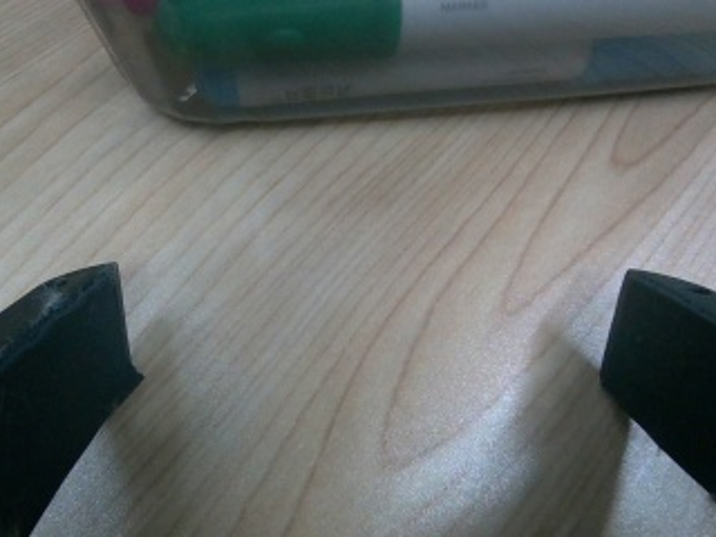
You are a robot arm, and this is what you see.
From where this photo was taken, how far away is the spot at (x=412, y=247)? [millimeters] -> 112
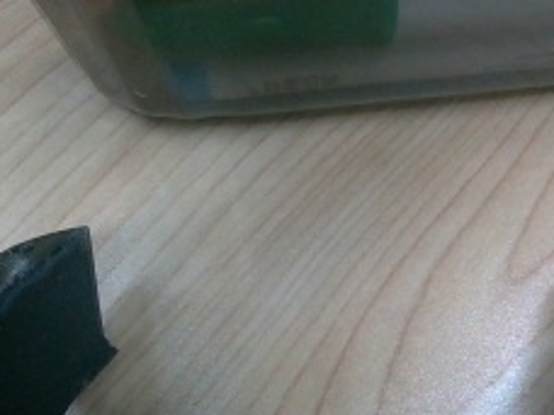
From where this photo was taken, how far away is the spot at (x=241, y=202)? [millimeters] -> 112
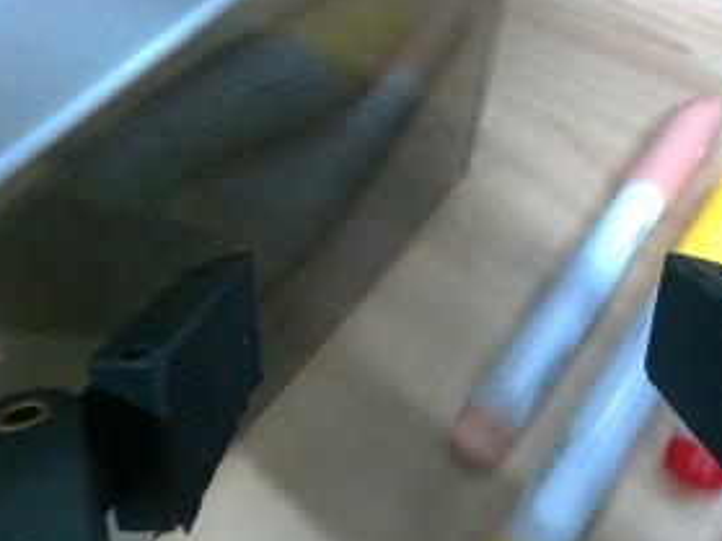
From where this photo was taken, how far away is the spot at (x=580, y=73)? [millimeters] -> 203
